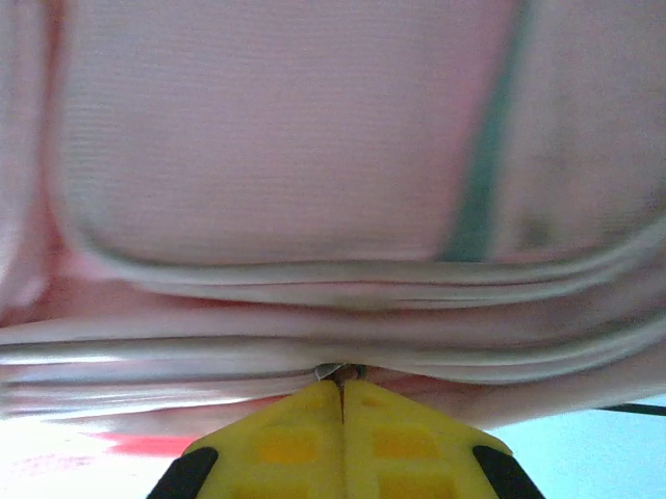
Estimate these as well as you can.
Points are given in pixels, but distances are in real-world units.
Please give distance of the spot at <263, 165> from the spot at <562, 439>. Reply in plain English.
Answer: Taking depth into account, the spot at <263, 165> and the spot at <562, 439> are 17.3 cm apart.
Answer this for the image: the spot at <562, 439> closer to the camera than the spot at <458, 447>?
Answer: no
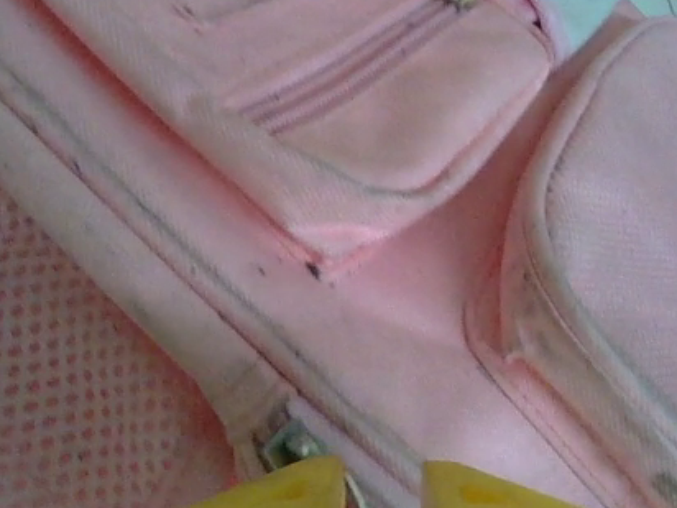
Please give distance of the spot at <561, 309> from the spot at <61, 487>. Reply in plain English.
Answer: Taking depth into account, the spot at <561, 309> and the spot at <61, 487> are 9.5 cm apart.
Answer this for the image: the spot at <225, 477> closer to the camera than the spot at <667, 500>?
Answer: yes
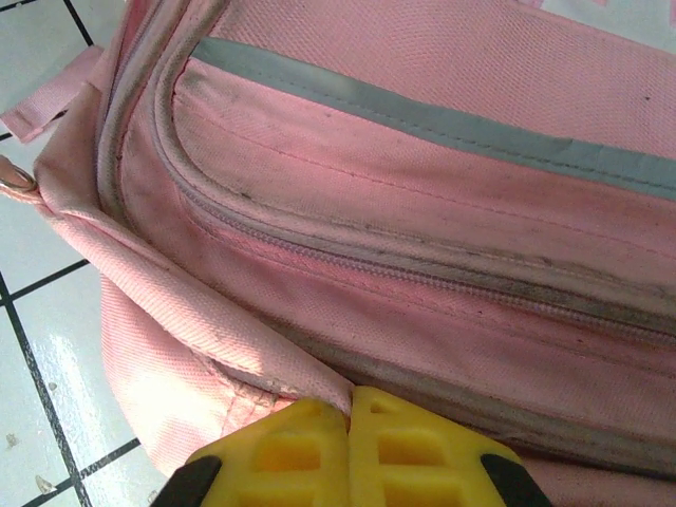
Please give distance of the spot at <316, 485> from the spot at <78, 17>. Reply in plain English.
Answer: Taking depth into account, the spot at <316, 485> and the spot at <78, 17> are 34.7 cm apart.
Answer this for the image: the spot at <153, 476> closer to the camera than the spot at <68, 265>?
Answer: yes
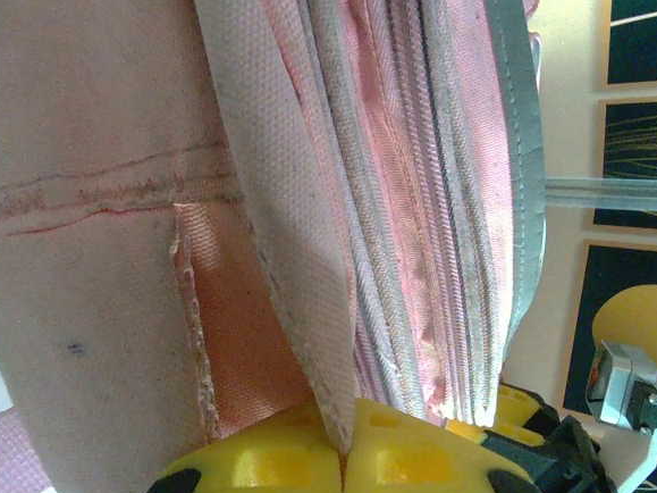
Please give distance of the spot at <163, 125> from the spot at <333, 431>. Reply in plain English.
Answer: Taking depth into account, the spot at <163, 125> and the spot at <333, 431> are 6.0 cm apart.
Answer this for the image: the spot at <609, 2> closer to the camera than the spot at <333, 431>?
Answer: no
